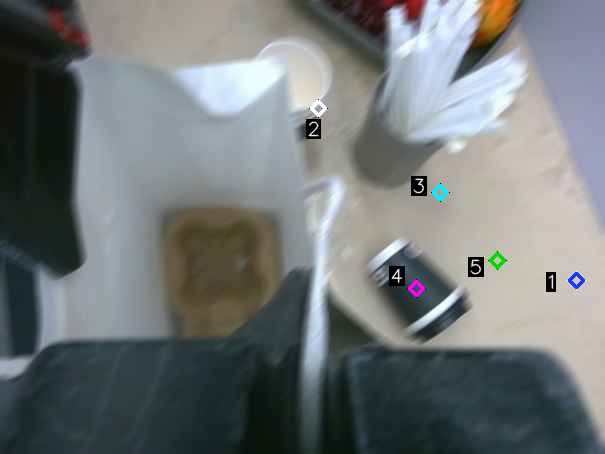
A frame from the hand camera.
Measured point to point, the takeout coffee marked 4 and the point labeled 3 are 179 millimeters apart.
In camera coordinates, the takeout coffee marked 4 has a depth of 455 millimeters.
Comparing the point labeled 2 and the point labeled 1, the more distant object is the point labeled 1.
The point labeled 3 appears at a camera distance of 560 millimeters.
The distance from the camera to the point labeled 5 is 544 millimeters.
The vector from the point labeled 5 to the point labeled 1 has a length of 122 millimeters.
